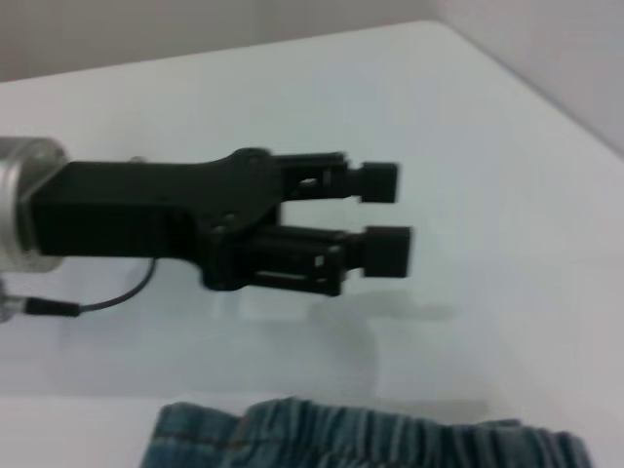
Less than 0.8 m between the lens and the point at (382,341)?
yep
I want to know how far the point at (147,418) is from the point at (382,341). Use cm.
13.1 cm
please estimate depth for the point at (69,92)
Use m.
0.565 m
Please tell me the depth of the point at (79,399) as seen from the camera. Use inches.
12.1 in
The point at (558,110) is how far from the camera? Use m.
0.521 m
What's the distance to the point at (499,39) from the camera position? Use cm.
57.7 cm
